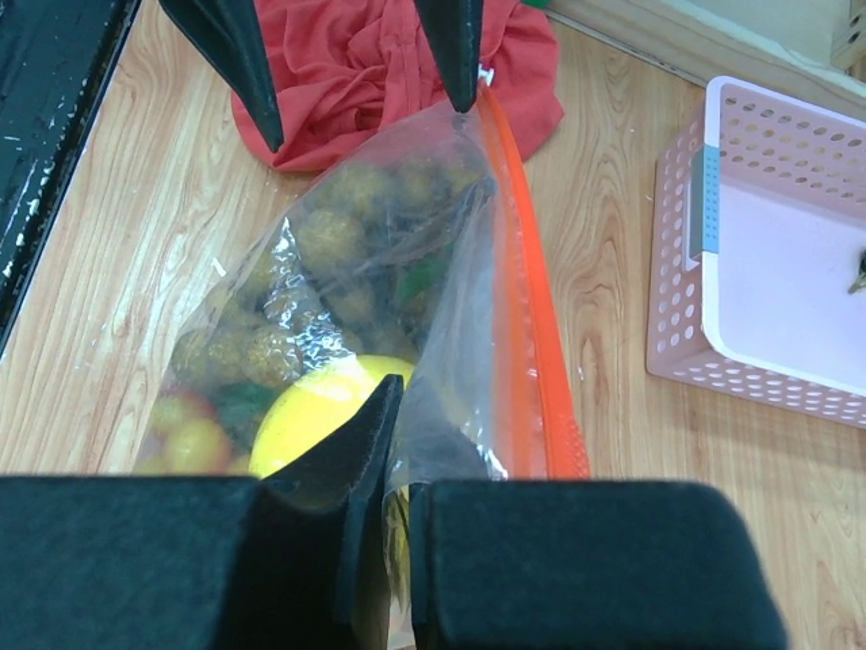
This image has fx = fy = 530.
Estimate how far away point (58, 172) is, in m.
0.335
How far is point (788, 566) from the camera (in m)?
0.355
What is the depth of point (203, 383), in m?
0.181
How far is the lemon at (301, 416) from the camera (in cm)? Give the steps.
True span ≈ 4.9 cm
Opposite edges: (253, 449), (387, 358)
Span in pixels = √((387 − 253)² + (449 − 358)²) = 162 px
Distance from the camera = focal length × true span / span in pixels = 530 × 4.9 / 162 = 16.0 cm
